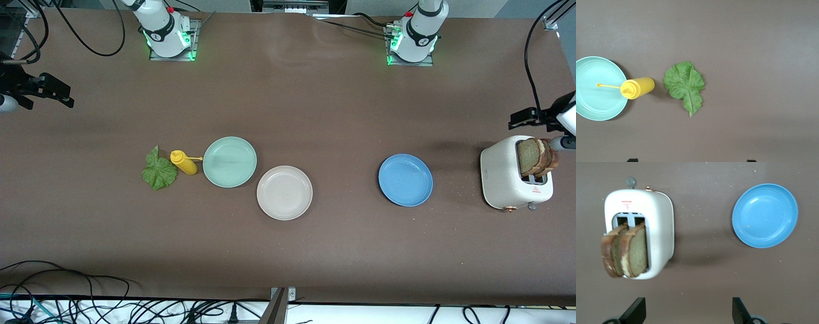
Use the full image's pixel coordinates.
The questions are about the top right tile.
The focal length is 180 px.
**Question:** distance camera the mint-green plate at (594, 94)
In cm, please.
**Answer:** 57.9 cm or so.

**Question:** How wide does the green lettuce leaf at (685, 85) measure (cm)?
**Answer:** Roughly 14.9 cm.

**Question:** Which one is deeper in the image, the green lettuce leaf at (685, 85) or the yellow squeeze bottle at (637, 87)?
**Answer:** The green lettuce leaf.

